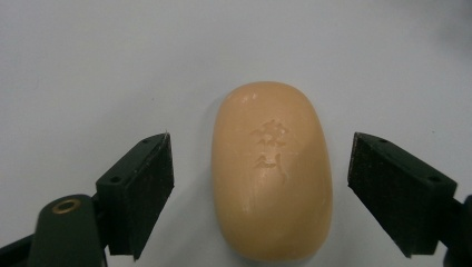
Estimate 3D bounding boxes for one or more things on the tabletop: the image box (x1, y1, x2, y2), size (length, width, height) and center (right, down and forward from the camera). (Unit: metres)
orange soap bar: [212, 82, 332, 261]; [0.087, 0.055, 0.025]; [0.016, 0.016, 0.124] m

